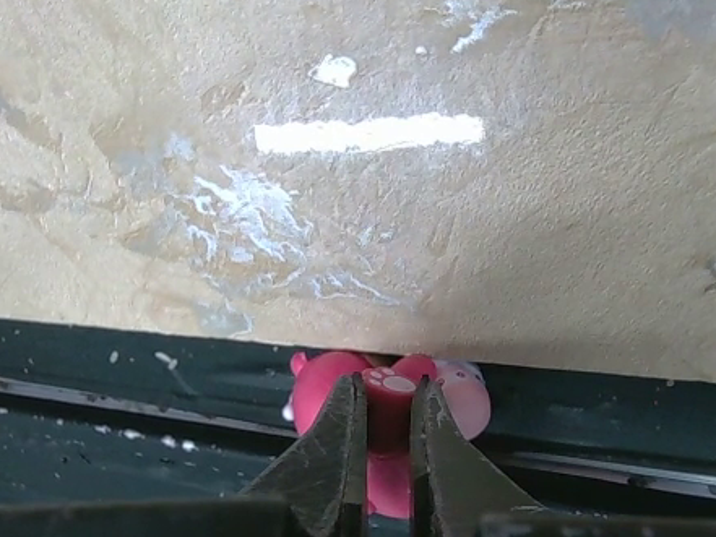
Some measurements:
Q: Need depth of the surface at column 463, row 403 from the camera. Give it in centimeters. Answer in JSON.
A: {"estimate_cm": 15}
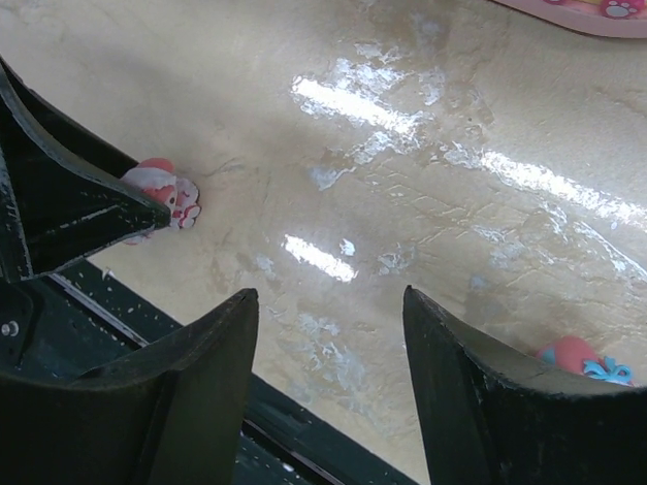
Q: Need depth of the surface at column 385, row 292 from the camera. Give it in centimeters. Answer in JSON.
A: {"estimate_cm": 24}
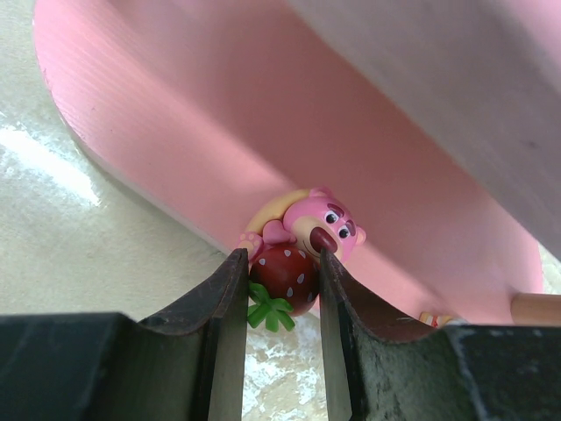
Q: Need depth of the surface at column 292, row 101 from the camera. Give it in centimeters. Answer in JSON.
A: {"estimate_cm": 21}
